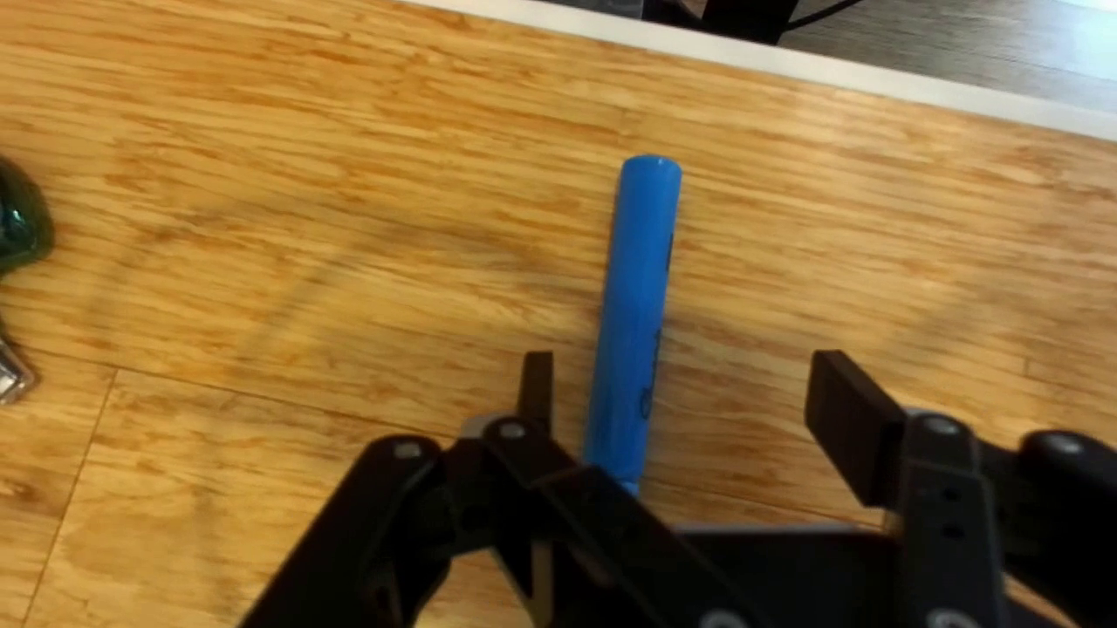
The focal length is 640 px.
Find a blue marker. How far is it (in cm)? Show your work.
Position in the image: (641, 219)
Edges: (601, 319), (661, 327)
Size in pixels = √((661 − 601)² + (327 − 319)²) = 61 px
Physical size ≈ 1.6 cm
Depth = focal length × physical size ÷ size in pixels = 640 × 1.6 ÷ 61 = 16.8 cm
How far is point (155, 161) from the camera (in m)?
0.199
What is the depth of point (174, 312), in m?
0.190
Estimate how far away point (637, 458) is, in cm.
17.0
